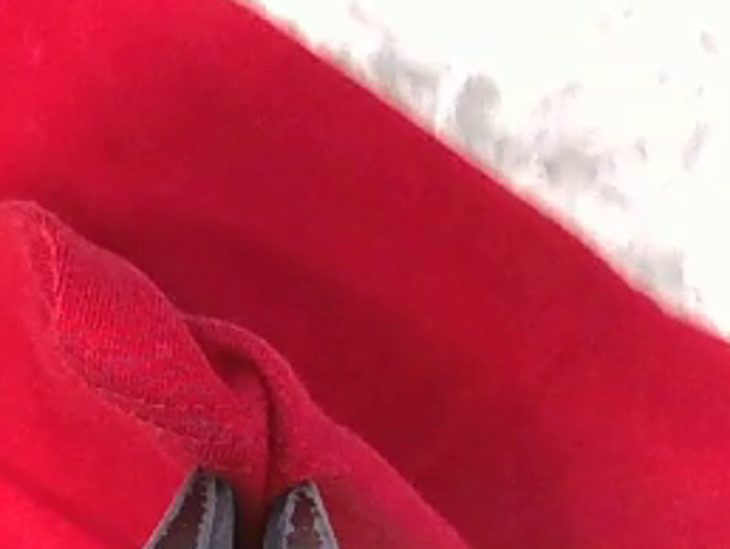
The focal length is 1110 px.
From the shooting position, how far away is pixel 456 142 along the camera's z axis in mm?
273

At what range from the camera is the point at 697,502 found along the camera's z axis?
303mm

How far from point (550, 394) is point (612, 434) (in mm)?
22

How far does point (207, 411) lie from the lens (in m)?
0.151

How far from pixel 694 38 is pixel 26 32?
6.26 inches

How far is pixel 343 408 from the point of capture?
276mm

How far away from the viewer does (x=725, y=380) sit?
0.296 meters

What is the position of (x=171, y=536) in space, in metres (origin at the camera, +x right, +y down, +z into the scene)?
(-0.020, 0.027, 0.114)

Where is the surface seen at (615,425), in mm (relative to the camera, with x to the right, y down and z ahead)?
(66, 40, 294)

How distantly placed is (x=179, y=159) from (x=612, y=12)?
0.360ft

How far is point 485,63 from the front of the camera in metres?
0.271

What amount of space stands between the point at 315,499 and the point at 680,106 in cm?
18.7

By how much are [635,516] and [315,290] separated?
10.9 centimetres

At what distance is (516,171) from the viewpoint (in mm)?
277

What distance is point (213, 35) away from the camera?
25.7 centimetres

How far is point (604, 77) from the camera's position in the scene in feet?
0.909

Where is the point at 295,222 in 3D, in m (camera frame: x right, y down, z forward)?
(-0.017, -0.012, 0.268)
